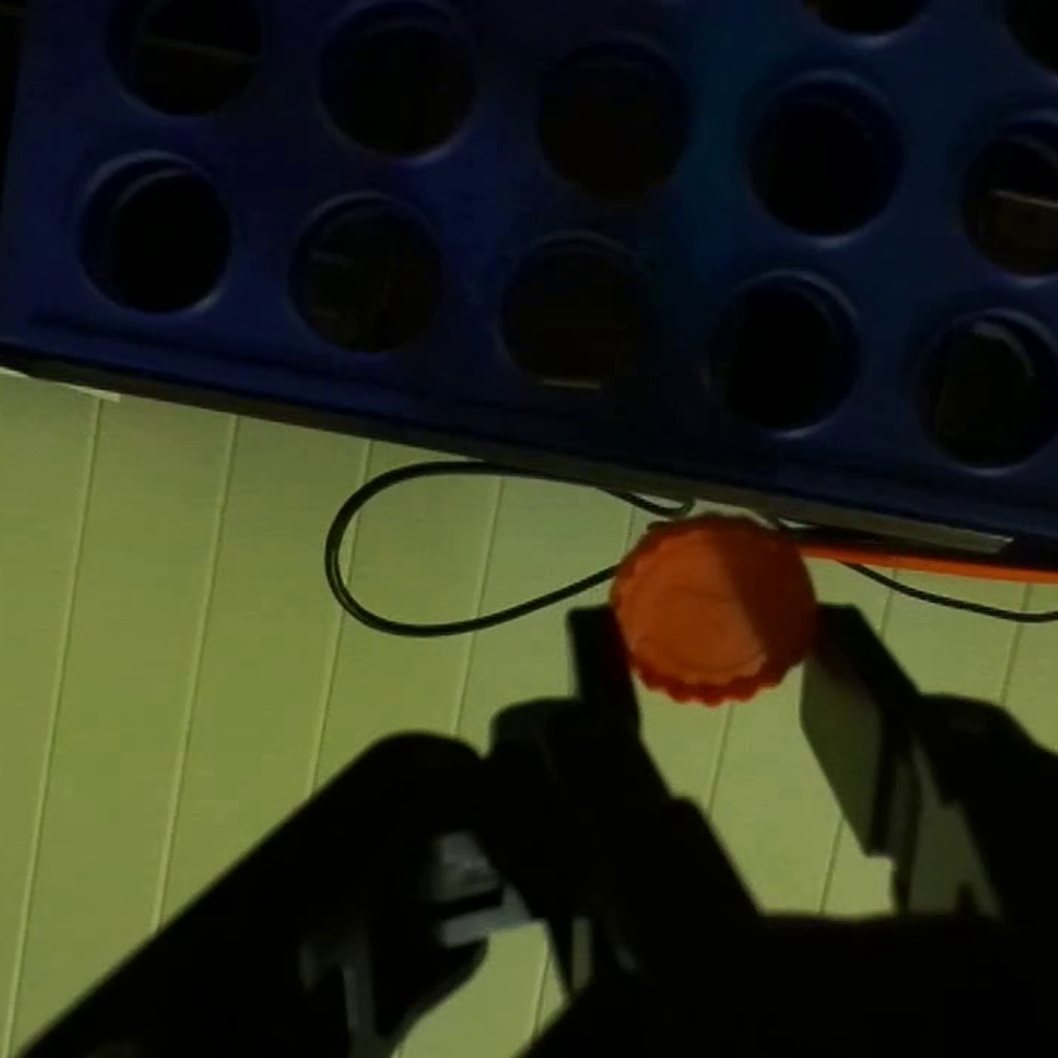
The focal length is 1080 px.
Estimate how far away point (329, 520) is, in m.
0.668
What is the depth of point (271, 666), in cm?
68.2
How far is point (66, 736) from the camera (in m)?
0.692
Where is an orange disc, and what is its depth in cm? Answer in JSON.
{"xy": [713, 589], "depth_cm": 15.5}
